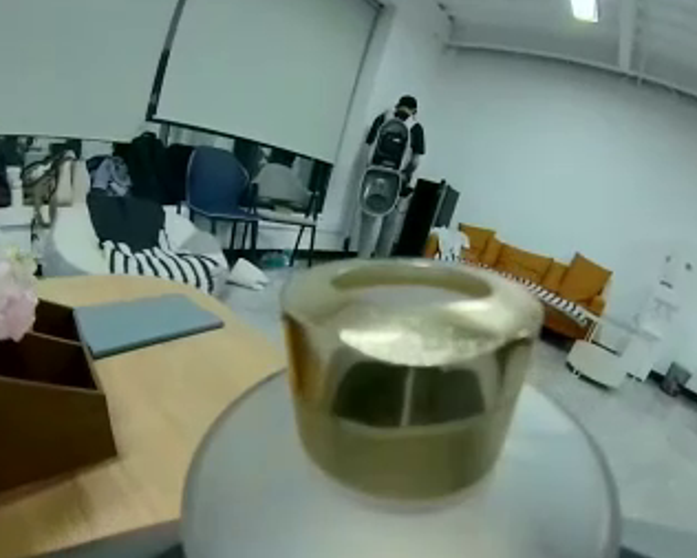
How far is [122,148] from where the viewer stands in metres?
1.920

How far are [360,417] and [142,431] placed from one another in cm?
33.2

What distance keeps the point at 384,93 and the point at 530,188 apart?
163.4cm

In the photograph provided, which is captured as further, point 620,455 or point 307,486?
point 620,455

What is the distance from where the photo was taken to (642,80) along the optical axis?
7.278 feet

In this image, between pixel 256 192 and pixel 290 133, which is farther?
pixel 290 133

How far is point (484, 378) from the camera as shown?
0.068 meters

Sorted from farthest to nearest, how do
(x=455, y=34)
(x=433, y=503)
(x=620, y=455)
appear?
(x=455, y=34) → (x=620, y=455) → (x=433, y=503)

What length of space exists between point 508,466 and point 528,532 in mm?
18

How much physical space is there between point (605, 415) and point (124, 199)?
9.865 ft

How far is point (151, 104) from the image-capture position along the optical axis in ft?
6.336

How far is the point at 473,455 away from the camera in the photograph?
67mm

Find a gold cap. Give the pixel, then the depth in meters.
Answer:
[404,384], 0.068 meters

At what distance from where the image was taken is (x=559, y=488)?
6.7cm

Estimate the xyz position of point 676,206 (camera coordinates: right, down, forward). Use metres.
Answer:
(2.790, -0.762, 2.144)

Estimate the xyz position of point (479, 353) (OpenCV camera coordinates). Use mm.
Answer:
(29, 16, 69)

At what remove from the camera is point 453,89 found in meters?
3.321

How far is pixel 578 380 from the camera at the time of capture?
1873 mm
